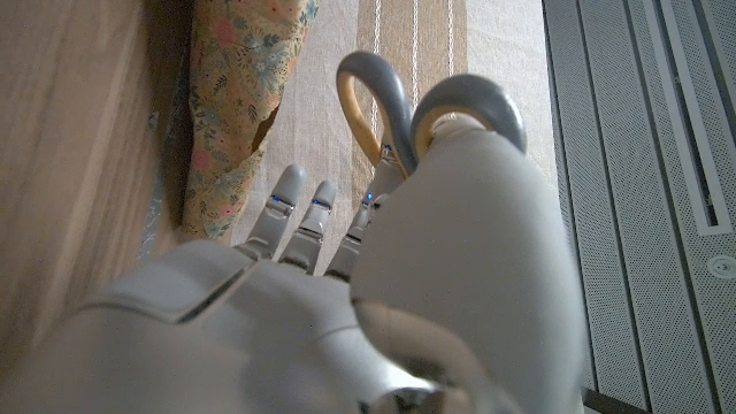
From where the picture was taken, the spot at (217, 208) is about 12.2 inches away.
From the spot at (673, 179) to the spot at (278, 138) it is 60.7 inches.
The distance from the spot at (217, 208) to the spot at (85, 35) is 6.8 inches.
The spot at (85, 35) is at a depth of 6.7 inches.
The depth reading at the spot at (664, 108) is 43.9 inches.
